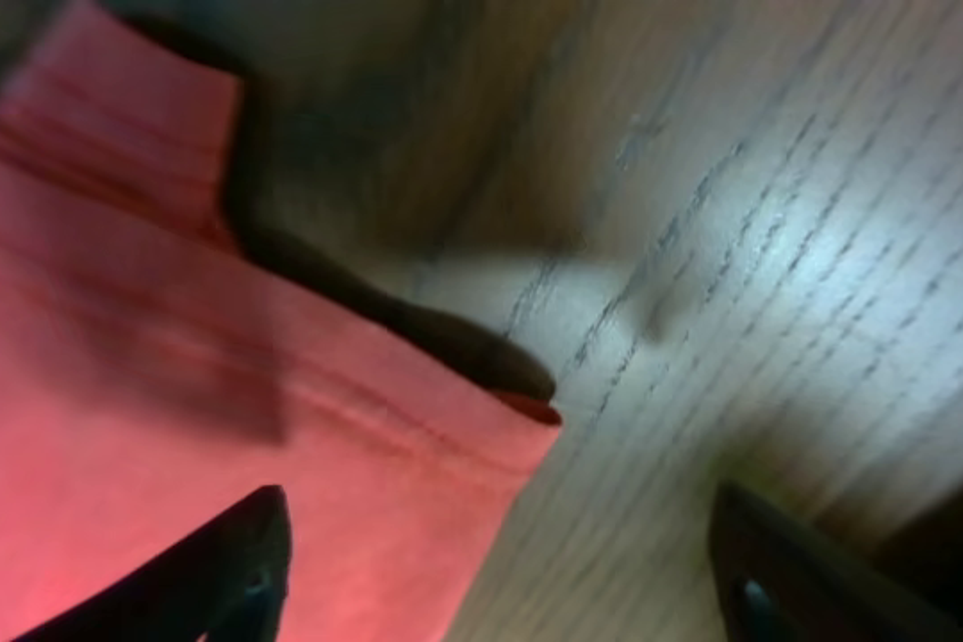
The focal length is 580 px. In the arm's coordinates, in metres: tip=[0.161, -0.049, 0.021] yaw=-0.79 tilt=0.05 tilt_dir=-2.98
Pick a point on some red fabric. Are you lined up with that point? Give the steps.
Red fabric: at (157, 382)
Spot straight below the gripper: (499, 434)
Error right in the picture ≈ -0.069 m
Error up in the picture ≈ 0.010 m
Picture right, in the arm's axes = (cos(yaw), sin(yaw)) = (cos(-0.79), sin(-0.79)) = (0.704, -0.710)
Picture up, in the arm's axes = (-sin(yaw), cos(yaw)) = (0.710, 0.704)
Move = error right × picture right + error up × picture up = -0.069 × (0.704, -0.710) + 0.010 × (0.710, 0.704) = (-0.041, 0.056) m
New position = tip + move = (0.161, -0.049) + (-0.041, 0.056) = (0.120, 0.007) m
Distance to move = √((-0.041)² + 0.056²) = 0.069 m
Lined up (within 0.02 m)? 0.069 ≥ 0.02, so no
